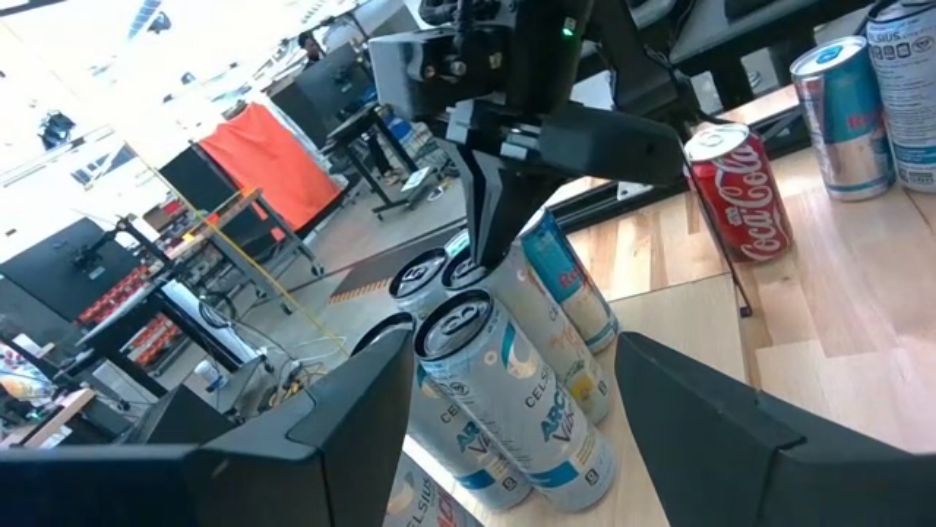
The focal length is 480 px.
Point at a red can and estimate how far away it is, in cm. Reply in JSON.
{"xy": [726, 154], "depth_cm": 38.6}
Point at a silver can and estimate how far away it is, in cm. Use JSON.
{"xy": [508, 280], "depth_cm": 30.0}
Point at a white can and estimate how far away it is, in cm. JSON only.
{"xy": [901, 28], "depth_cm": 32.9}
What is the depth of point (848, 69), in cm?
37.1
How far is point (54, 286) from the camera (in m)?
2.539
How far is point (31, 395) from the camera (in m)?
2.469
